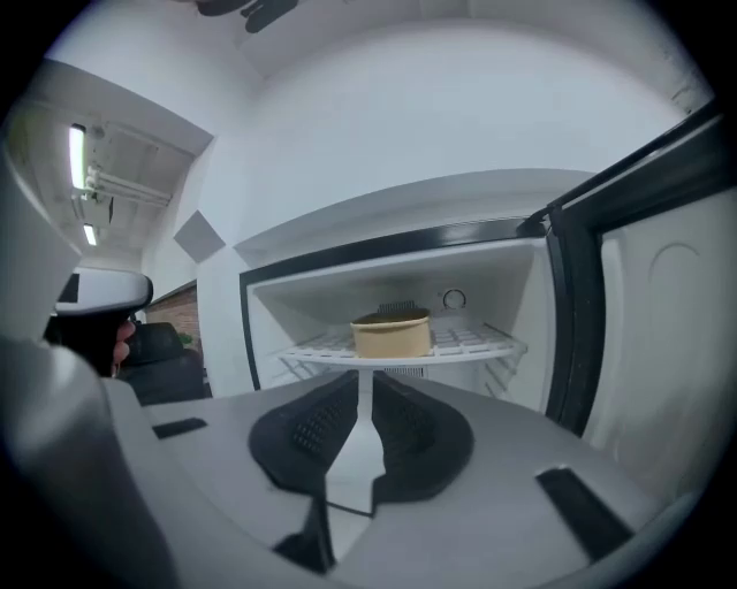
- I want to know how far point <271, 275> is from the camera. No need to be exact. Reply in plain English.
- It's roughly 22 cm from the lens.
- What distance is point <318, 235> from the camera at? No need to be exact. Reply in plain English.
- About 69 cm.
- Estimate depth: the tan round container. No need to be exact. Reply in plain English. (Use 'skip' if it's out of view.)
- It's about 19 cm away.
